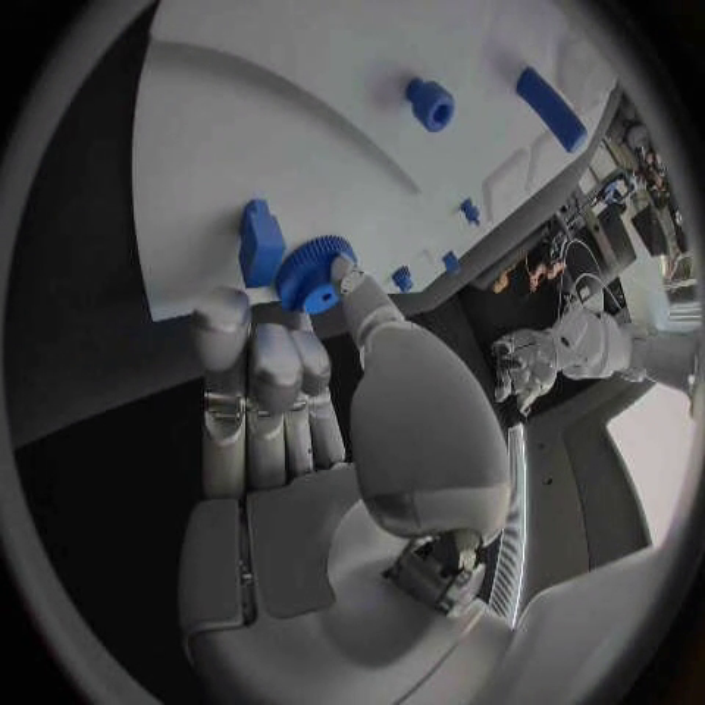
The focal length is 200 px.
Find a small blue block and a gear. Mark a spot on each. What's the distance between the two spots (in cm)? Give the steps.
Small blue block: at (263, 241), depth ≈ 6.5 cm
Gear: at (312, 273), depth ≈ 12.6 cm
Offset across the image ≈ 1.1 cm
Depth offset = 12.6 - 6.5 = 6.1 cm
Straight-line distance = sqrt(offset across the image^2 + depth offset^2) = sqrt(1.1^2 + 6.1^2) = 6.2 cm
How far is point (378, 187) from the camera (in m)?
0.099
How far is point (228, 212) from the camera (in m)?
0.069
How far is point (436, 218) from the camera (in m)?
0.155
